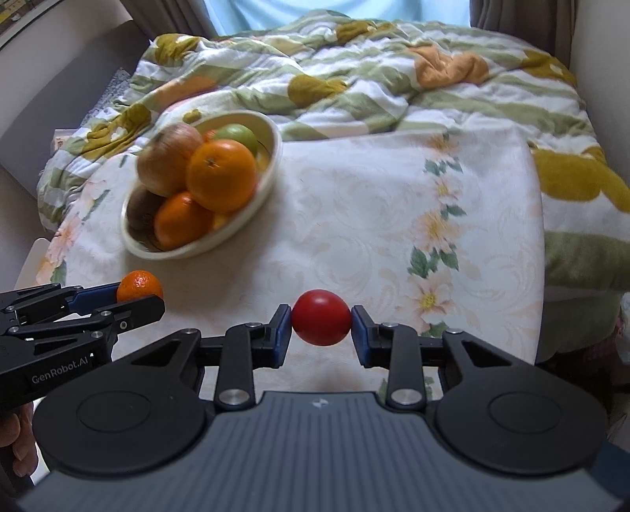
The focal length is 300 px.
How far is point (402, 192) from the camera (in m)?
0.234
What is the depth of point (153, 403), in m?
0.048
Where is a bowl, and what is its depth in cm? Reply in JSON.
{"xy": [141, 246], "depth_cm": 24.4}
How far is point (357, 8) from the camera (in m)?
1.019
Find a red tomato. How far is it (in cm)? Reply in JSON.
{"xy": [320, 317], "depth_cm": 12.5}
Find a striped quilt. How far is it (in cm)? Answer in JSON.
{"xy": [451, 71], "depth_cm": 57.4}
